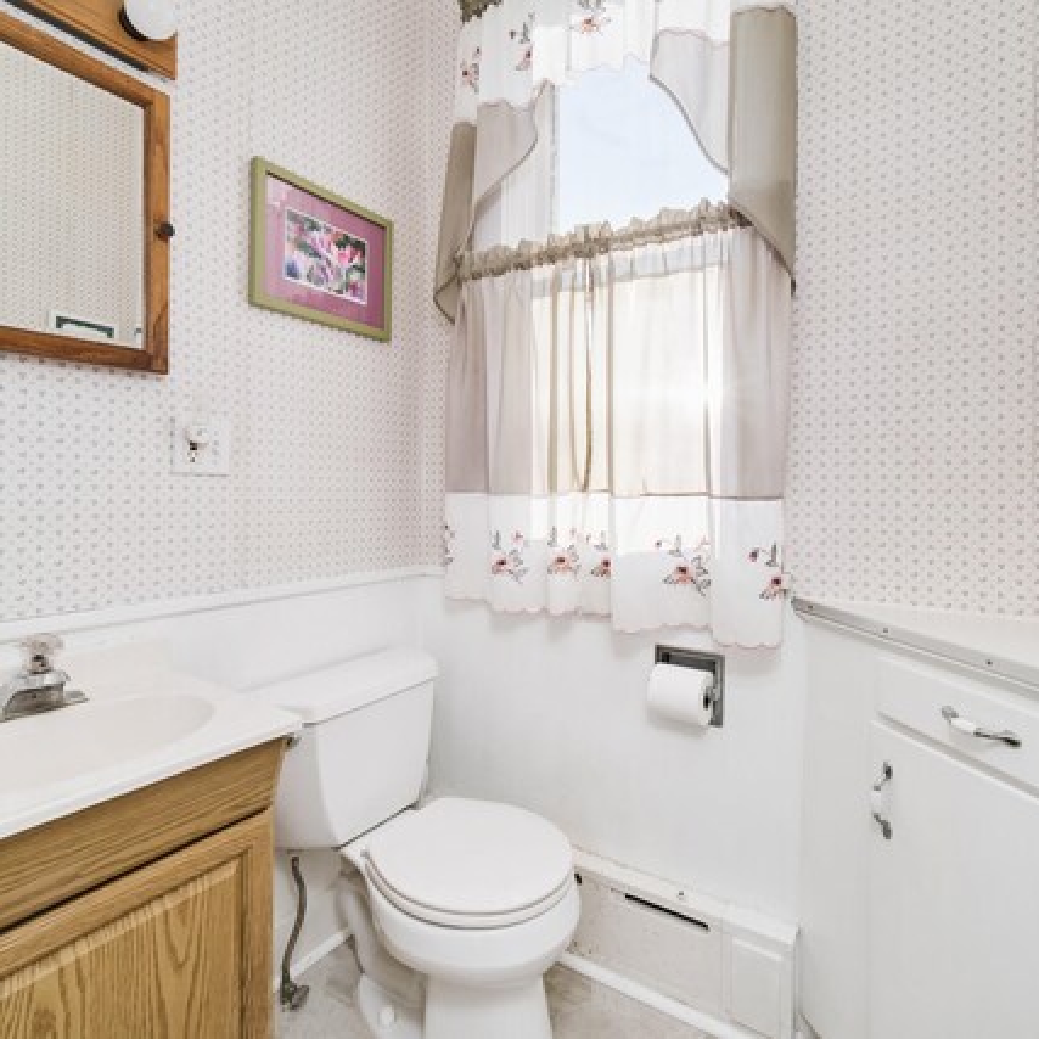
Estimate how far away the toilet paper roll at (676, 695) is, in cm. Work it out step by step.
Endpoints: (646, 695), (713, 695)
Real size: about 15.3 cm
Size in pixels = 713 - 646 = 67 px
Focal length: about 610 px
Depth = focal length * real size / size in pixels = 610 * 15.3 / 67 = 139.3 cm
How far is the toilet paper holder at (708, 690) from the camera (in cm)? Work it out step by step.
Endpoints: (708, 650), (708, 726)
Real size: about 17.6 cm
Size in pixels = 726 - 650 = 76 px
Depth = focal length * real size / size in pixels = 610 * 17.6 / 76 = 141.3 cm
